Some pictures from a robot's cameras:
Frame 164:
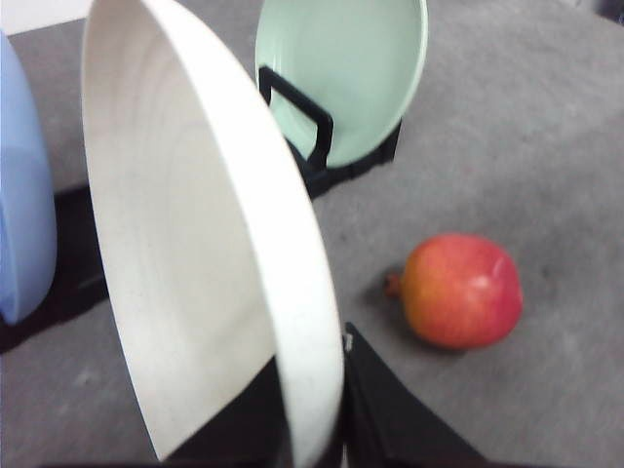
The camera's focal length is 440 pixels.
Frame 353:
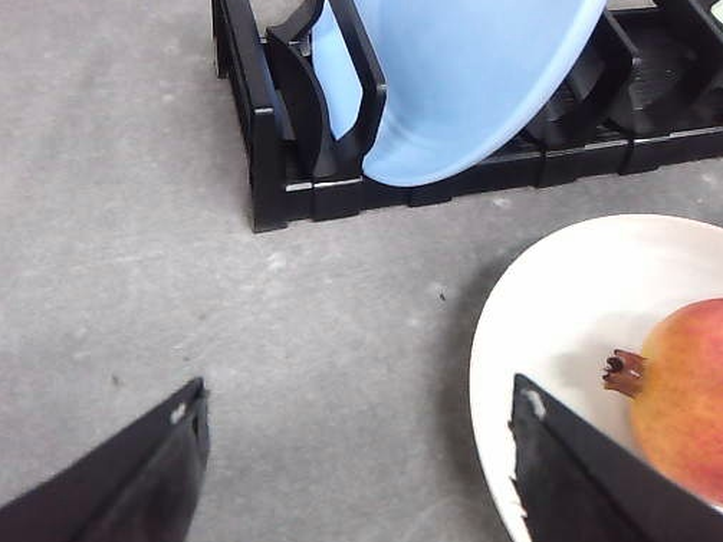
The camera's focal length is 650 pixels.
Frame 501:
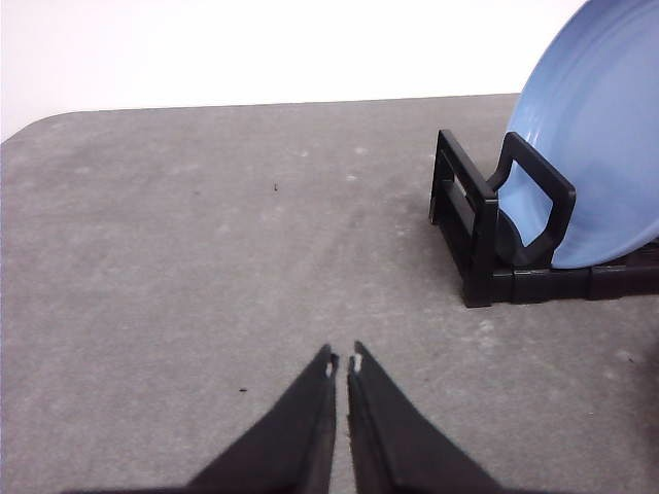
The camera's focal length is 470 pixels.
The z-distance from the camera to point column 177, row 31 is 0.647 metres.
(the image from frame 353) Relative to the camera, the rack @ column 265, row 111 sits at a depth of 0.251 metres.
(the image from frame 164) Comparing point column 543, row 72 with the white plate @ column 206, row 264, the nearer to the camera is the white plate @ column 206, row 264.
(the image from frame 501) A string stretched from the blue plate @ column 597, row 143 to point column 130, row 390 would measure 0.345 metres.
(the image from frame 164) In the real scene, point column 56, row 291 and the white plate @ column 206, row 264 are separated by 0.179 metres, point to point.
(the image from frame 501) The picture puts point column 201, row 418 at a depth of 0.242 metres.
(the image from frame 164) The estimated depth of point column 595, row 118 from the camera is 0.515 metres.
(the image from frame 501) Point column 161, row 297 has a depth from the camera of 0.325 metres.
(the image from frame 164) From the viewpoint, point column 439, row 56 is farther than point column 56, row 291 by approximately 0.292 metres.
